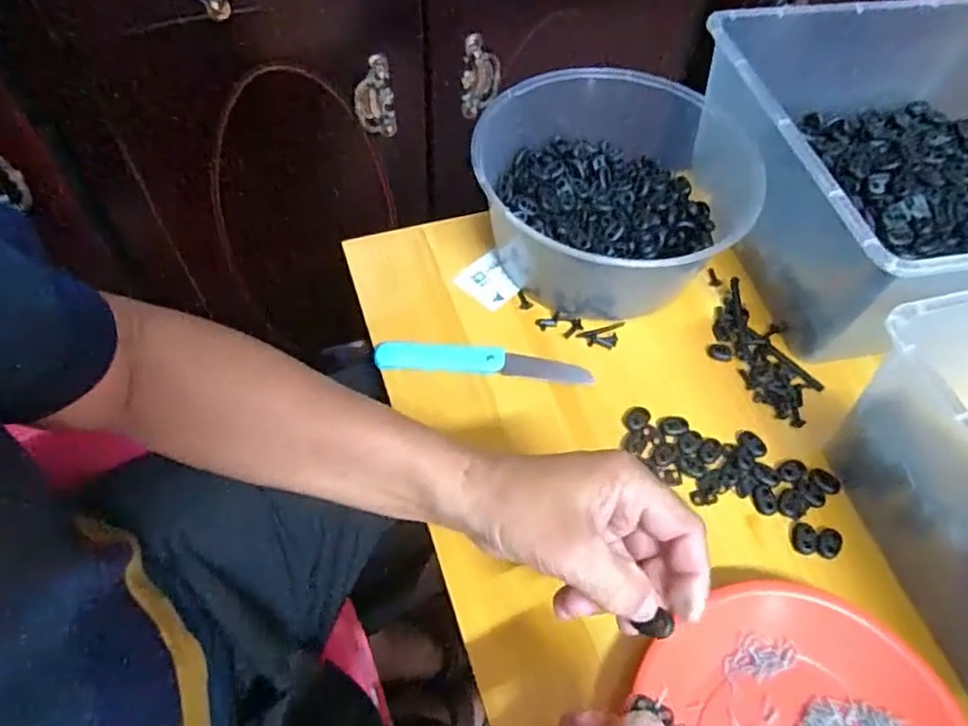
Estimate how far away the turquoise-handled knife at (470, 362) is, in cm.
50.1
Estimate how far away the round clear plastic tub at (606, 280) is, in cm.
55.5
